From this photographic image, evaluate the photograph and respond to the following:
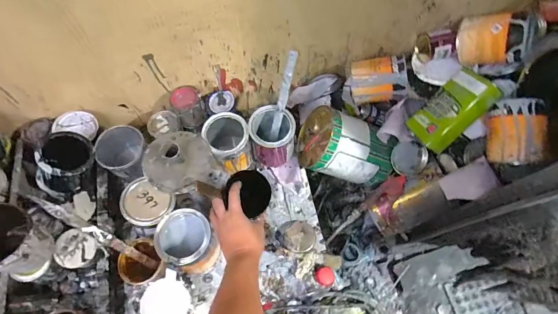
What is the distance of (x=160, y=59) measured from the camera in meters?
0.701

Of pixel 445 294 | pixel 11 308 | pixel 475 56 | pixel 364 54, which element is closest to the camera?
pixel 11 308

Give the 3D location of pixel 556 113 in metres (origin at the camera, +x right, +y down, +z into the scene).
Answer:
(0.705, -0.111, 0.817)

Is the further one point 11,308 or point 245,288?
point 11,308

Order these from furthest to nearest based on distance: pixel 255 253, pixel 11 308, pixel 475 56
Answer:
pixel 475 56, pixel 11 308, pixel 255 253

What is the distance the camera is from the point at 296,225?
2.560ft

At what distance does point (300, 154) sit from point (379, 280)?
0.757 metres

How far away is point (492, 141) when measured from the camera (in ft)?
2.332

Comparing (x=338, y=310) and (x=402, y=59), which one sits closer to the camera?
(x=402, y=59)

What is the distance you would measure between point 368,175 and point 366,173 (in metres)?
0.017

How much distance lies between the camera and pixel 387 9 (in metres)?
0.754

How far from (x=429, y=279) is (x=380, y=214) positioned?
64.6 centimetres

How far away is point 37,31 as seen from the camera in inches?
22.32

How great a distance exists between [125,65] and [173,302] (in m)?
0.504

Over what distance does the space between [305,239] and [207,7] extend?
0.539 metres

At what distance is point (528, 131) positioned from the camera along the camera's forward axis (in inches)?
25.60

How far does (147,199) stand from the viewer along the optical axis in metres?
0.661

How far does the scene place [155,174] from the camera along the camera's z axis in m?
0.530

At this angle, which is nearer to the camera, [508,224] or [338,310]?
[508,224]

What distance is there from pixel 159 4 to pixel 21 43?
0.860 ft

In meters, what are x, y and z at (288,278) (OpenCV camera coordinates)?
(0.021, 0.282, 0.746)

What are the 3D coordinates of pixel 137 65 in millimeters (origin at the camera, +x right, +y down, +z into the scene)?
(-307, -200, 699)

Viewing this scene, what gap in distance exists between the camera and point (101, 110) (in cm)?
80.3
